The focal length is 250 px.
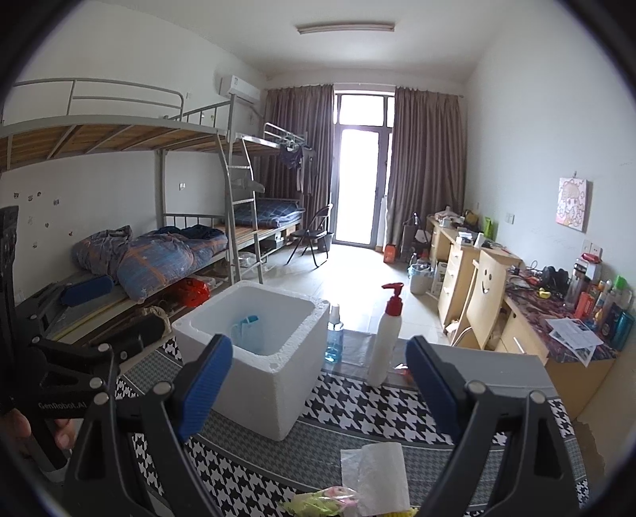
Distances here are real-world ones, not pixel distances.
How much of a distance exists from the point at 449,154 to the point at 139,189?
4.06 metres

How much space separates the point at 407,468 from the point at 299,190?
11.609ft

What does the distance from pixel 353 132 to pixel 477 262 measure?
3150 mm

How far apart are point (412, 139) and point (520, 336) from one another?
11.091ft

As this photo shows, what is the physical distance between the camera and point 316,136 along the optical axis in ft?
11.35

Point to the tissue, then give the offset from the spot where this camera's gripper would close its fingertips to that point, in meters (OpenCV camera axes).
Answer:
[375, 473], offset (0.073, 0.226, 0.097)

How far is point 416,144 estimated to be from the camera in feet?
10.21

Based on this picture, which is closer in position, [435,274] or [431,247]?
[435,274]

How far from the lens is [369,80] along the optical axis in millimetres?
2932

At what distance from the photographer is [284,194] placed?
12.846 feet

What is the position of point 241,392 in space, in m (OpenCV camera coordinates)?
(-0.094, 0.149, 0.262)

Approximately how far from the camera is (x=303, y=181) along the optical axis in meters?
3.46

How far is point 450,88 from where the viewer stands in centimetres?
260.4

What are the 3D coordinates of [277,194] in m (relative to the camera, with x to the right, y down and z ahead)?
(-0.696, -1.287, 3.954)

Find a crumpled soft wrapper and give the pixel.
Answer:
(318, 503)

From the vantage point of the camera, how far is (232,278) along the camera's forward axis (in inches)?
86.61

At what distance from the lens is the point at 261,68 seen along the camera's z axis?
296.3cm

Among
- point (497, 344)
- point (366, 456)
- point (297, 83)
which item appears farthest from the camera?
point (297, 83)

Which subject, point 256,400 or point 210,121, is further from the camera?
point 210,121
